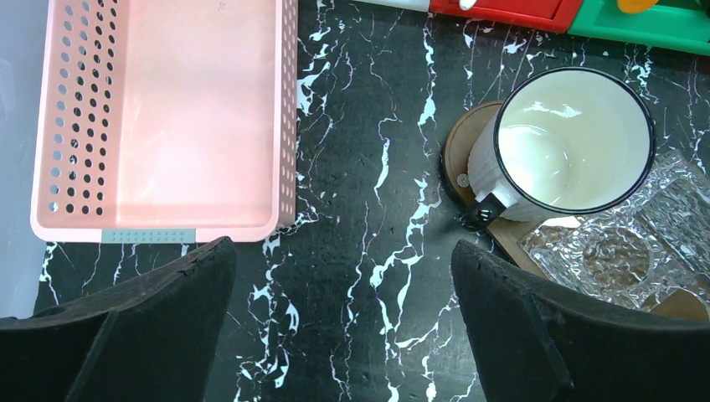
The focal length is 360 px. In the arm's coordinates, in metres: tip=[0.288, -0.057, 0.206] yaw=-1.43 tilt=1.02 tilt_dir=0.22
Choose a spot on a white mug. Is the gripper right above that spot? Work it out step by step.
White mug: pixel (560, 158)
Where the gripper would land: (370, 252)
Offset right in the image ≈ 0.155 m
Offset up in the image ≈ 0.074 m
Image right, in the arm's axes = (cos(yaw), sin(yaw)) = (cos(-1.43), sin(-1.43)) = (0.140, -0.990)
Image up, in the arm's axes = (-sin(yaw), cos(yaw)) = (0.990, 0.140)
Move = offset right · image right + offset up · image up = 0.155 · (0.140, -0.990) + 0.074 · (0.990, 0.140) = (0.095, -0.143) m
Target = tip + move = (0.288, -0.057) + (0.095, -0.143) = (0.383, -0.200) m
Distance to move = √(0.095² + (-0.143)²) = 0.172 m
Lined up (within 0.02 m)? 0.172 ≥ 0.02, so no
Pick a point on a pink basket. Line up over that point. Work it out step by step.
Pink basket: pixel (166, 161)
Where the gripper would land: (370, 252)
Offset right in the image ≈ -0.210 m
Offset up in the image ≈ 0.092 m
Image right, in the arm's axes = (cos(yaw), sin(yaw)) = (cos(-1.43), sin(-1.43)) = (0.140, -0.990)
Image up, in the arm's axes = (-sin(yaw), cos(yaw)) = (0.990, 0.140)
Move = offset right · image right + offset up · image up = -0.210 · (0.140, -0.990) + 0.092 · (0.990, 0.140) = (0.062, 0.221) m
Target = tip + move = (0.288, -0.057) + (0.062, 0.221) = (0.350, 0.164) m
Distance to move = √(0.062² + 0.221²) = 0.230 m
Lined up already (within 0.02 m)? 0.230 ≥ 0.02, so no
